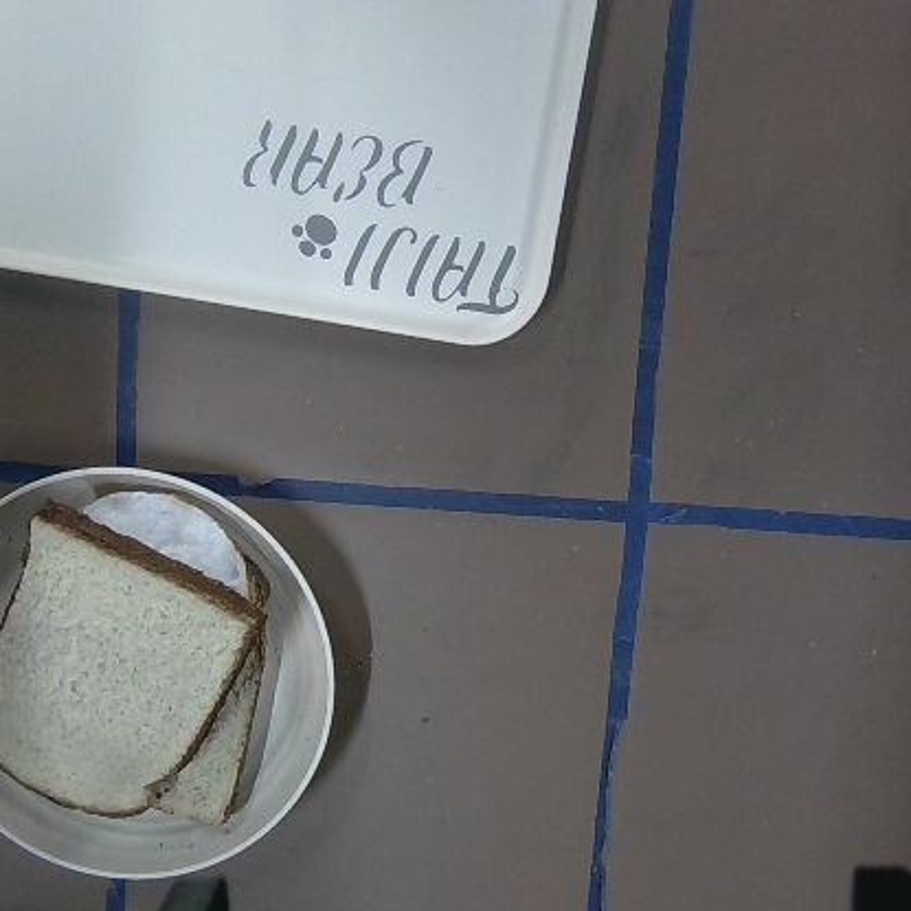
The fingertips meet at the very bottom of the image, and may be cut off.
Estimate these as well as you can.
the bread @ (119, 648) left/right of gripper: left
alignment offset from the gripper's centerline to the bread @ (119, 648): left by 16.5 cm; down by 3.0 cm
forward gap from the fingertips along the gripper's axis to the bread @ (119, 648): 29.7 cm
